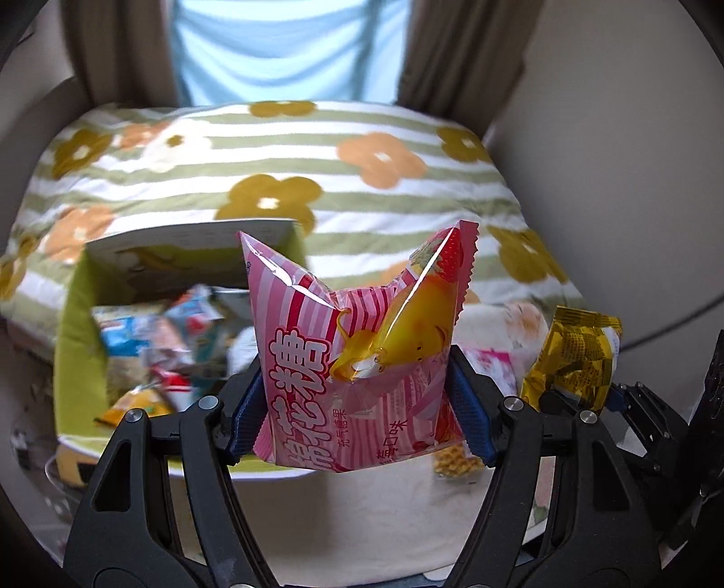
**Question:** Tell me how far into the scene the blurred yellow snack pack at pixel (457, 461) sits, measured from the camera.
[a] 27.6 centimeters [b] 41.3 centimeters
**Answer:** [a]

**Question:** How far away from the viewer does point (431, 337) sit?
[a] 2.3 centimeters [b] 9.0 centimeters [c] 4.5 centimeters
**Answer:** [b]

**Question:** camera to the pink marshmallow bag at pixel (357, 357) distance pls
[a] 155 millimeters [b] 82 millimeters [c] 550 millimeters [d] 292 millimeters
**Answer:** [b]

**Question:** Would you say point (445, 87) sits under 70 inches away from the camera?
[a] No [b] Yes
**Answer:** [b]

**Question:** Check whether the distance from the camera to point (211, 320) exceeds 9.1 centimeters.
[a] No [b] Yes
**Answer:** [b]

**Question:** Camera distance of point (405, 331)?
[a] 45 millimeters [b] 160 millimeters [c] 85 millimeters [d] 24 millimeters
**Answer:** [c]

